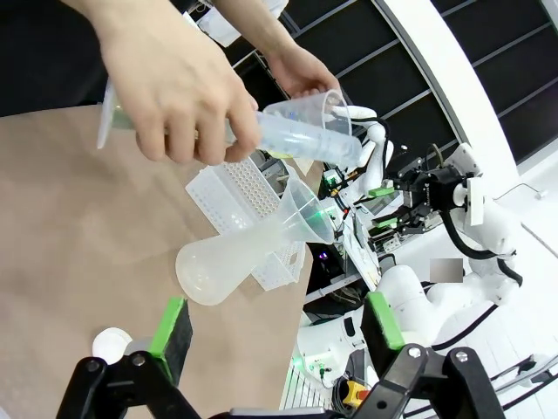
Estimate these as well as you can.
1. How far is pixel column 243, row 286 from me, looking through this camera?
57.1 cm
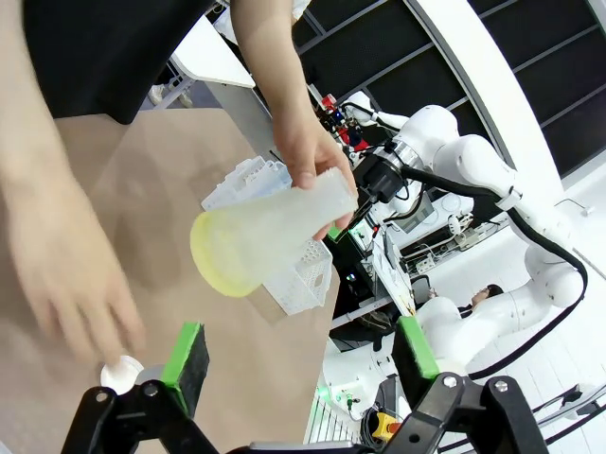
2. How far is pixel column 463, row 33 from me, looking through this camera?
334.1 cm
